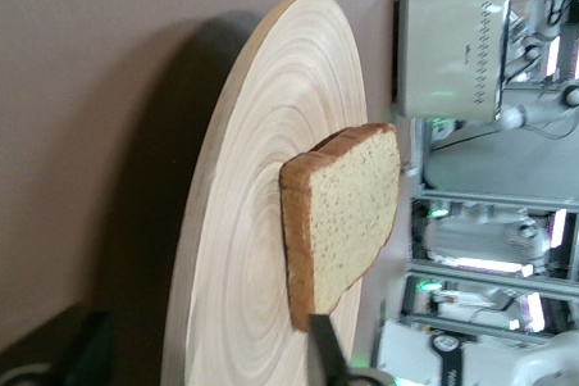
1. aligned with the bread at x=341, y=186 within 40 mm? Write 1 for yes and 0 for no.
0
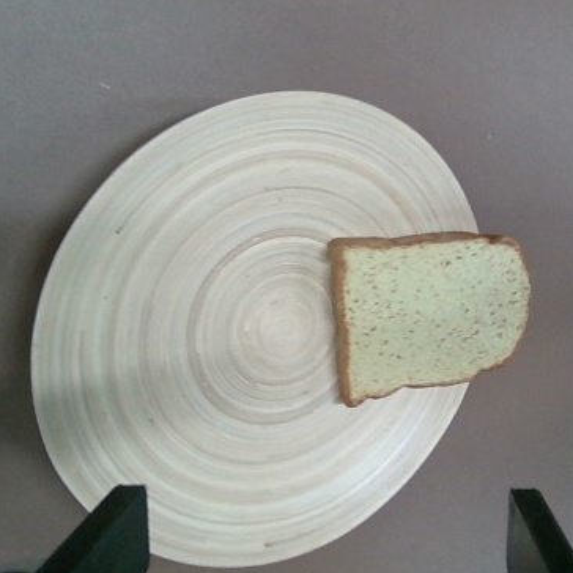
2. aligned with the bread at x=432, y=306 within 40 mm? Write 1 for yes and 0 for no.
0
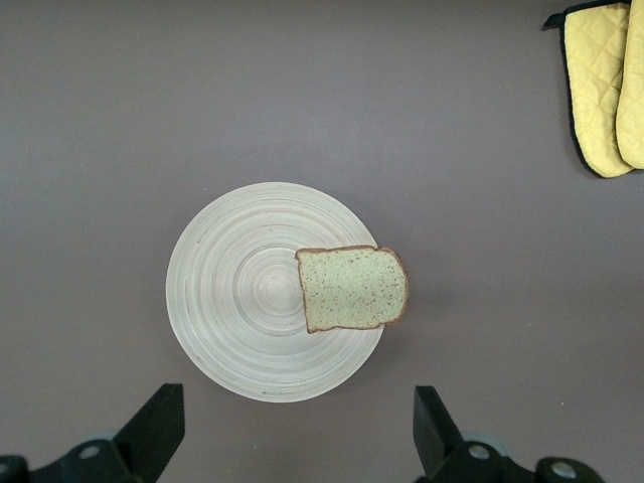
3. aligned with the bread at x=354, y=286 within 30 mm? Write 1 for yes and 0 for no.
0
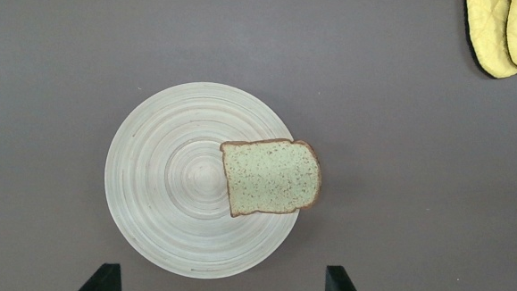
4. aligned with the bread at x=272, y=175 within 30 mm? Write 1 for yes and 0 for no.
0
